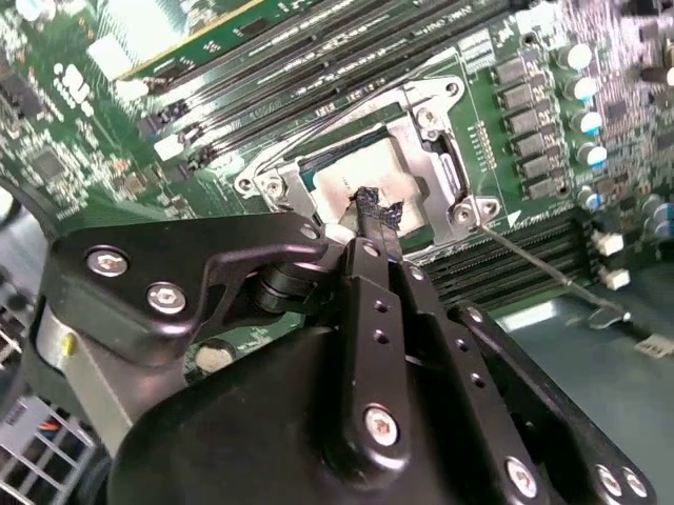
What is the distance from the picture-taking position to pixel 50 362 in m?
0.075

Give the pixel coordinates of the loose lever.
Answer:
[548,268]

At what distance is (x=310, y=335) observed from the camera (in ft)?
0.277

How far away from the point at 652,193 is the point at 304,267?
169 mm

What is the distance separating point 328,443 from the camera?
62 millimetres

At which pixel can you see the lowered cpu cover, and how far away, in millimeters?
(444, 174), 164 millimeters

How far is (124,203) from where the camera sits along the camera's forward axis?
18.9cm

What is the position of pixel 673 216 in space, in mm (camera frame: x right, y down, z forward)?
(150, -15, 183)

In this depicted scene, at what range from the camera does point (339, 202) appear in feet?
0.587

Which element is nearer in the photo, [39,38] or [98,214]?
[39,38]

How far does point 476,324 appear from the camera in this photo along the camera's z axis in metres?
0.114

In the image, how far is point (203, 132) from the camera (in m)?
0.169

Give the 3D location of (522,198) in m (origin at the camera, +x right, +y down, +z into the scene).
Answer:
(0.084, -0.023, 0.185)

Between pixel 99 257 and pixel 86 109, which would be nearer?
pixel 99 257

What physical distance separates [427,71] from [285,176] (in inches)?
2.72

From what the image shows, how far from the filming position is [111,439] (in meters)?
0.064

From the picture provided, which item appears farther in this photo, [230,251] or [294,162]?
[294,162]

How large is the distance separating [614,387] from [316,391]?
15.1cm

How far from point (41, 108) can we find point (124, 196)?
0.046 meters
